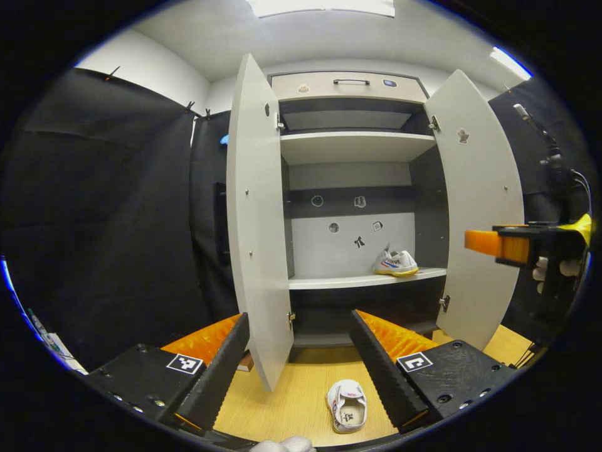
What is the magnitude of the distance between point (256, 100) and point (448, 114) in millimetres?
526

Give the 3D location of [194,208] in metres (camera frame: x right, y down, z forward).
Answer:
(-0.599, -0.112, 1.016)

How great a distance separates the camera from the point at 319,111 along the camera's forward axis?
0.645 m

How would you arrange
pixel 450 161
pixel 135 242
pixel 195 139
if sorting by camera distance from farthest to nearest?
1. pixel 195 139
2. pixel 135 242
3. pixel 450 161

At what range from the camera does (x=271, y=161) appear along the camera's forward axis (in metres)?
0.439

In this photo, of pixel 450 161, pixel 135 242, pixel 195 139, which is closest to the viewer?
pixel 450 161

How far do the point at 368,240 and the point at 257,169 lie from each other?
56.2 centimetres

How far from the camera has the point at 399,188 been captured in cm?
73.0

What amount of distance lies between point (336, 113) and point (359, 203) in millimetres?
418

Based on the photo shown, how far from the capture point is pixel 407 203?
2.390ft

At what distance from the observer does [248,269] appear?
0.265 m

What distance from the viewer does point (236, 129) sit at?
25.5 cm

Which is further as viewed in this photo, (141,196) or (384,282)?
(141,196)

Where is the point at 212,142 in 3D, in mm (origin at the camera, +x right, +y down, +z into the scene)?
(-528, -565, 1015)

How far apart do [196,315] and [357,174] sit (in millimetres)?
1155

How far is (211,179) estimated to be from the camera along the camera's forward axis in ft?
3.293

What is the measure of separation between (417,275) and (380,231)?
30.8cm

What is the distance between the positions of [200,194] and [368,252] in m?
0.922

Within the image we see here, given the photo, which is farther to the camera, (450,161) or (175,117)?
(175,117)

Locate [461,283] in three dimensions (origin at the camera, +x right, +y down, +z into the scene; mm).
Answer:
(432, 173, 390)

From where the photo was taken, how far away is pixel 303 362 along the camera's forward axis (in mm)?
485

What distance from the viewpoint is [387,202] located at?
2.420 ft

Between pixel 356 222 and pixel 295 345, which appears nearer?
pixel 295 345
